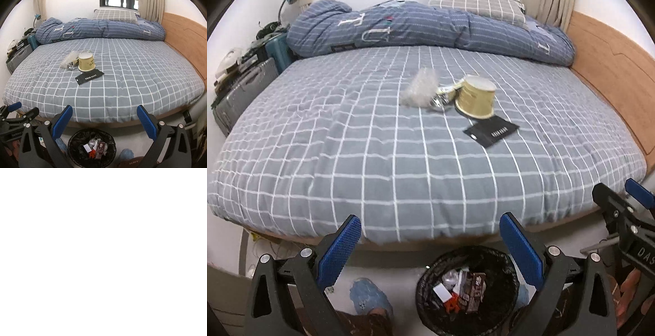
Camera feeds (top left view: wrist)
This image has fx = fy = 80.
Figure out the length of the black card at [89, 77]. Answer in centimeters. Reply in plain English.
11.5 centimeters.
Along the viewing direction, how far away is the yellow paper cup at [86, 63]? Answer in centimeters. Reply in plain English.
The camera is 33.5 centimeters from the yellow paper cup at [86, 63].
